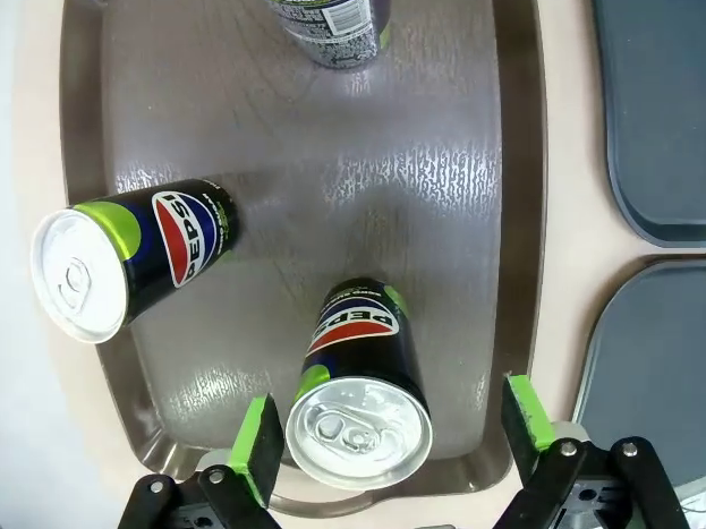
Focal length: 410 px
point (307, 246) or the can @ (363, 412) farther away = Point (307, 246)
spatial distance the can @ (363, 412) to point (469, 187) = 14.7 centimetres
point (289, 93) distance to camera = 21.6 centimetres
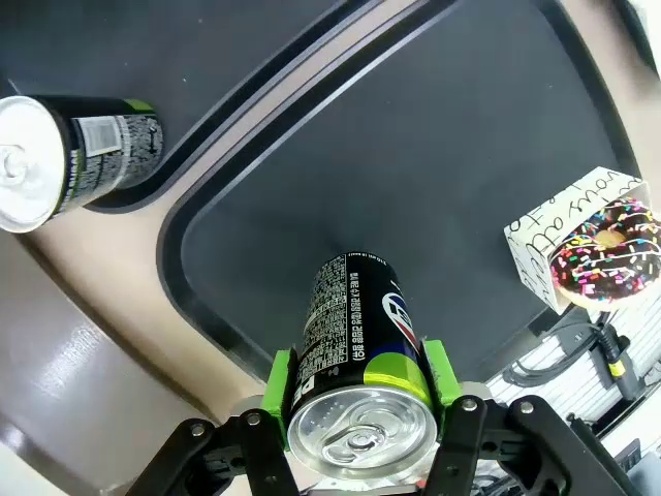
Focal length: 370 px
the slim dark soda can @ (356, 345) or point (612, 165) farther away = Point (612, 165)
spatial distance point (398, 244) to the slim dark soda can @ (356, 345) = 13.3 centimetres
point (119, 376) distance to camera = 26.4 centimetres
